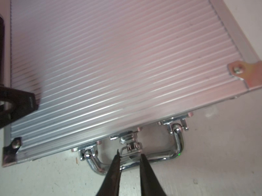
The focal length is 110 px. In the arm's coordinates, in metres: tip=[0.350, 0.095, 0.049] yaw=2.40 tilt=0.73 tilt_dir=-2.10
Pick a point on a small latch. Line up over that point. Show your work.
Small latch: at (131, 146)
Where the gripper would land: (133, 156)
Gap right in the picture ≈ -0.002 m
Gap up in the picture ≈ 0.009 m
Picture right, in the arm's axes = (cos(yaw), sin(yaw)) = (cos(2.40), sin(2.40)) = (-0.737, 0.675)
Picture up, in the arm's axes = (-sin(yaw), cos(yaw)) = (-0.675, -0.737)
Move = gap right × picture right + gap up × picture up = -0.002 × (-0.737, 0.675) + 0.009 × (-0.675, -0.737) = (-0.005, -0.008) m
Goal = tip + move = (0.350, 0.095) + (-0.005, -0.008) = (0.345, 0.087) m
Length of the move = √((-0.005)² + (-0.008)²) = 0.009 m
Lined up to begin with (within 0.02 m)? 0.009 < 0.02, so yes
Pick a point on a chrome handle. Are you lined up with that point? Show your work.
Chrome handle: at (178, 145)
Where the gripper would land: (133, 156)
Gap right in the picture ≈ 0.048 m
Gap up in the picture ≈ 0.007 m
Picture right, in the arm's axes = (cos(yaw), sin(yaw)) = (cos(2.40), sin(2.40)) = (-0.737, 0.675)
Picture up, in the arm's axes = (-sin(yaw), cos(yaw)) = (-0.675, -0.737)
Move = gap right × picture right + gap up × picture up = 0.048 × (-0.737, 0.675) + 0.007 × (-0.675, -0.737) = (-0.040, 0.027) m
Goal = tip + move = (0.350, 0.095) + (-0.040, 0.027) = (0.310, 0.122) m
Length of the move = √((-0.040)² + 0.027²) = 0.048 m
Lined up (within 0.02 m)? 0.048 ≥ 0.02, so no
